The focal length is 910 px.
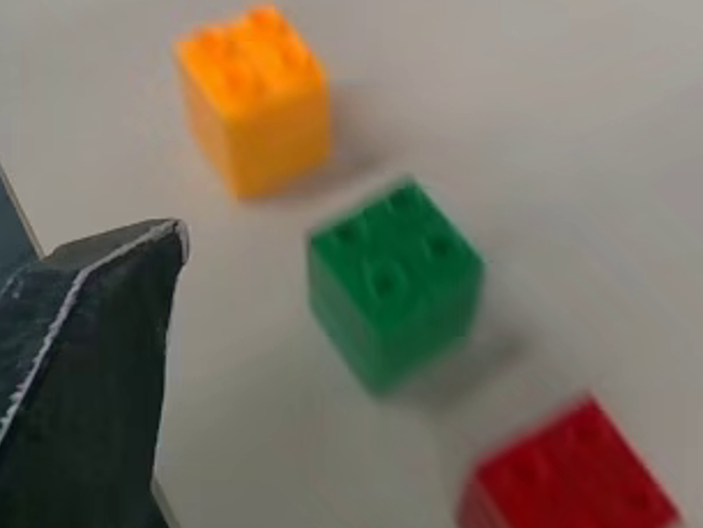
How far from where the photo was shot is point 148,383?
0.298ft

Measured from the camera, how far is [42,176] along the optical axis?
25.4 cm

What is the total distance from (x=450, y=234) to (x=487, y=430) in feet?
0.158

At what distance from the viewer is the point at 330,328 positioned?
22.8cm

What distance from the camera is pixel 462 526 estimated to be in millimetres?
205

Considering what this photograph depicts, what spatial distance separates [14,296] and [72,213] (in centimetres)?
17.8

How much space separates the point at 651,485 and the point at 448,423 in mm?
53

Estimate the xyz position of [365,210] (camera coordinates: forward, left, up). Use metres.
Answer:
(0.212, -0.004, 0.013)

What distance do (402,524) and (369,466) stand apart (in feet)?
0.048

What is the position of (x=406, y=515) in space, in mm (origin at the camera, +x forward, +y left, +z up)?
(211, -13, -55)

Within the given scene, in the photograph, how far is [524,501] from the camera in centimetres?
18.3

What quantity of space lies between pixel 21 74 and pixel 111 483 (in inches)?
8.73

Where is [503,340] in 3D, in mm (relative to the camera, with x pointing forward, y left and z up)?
(231, -38, -19)

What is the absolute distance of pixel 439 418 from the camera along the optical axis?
222 mm

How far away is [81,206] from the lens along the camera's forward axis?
0.249 meters

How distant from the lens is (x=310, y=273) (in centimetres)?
22.0

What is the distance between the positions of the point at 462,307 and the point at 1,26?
17.1 centimetres

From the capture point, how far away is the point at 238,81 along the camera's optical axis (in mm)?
230
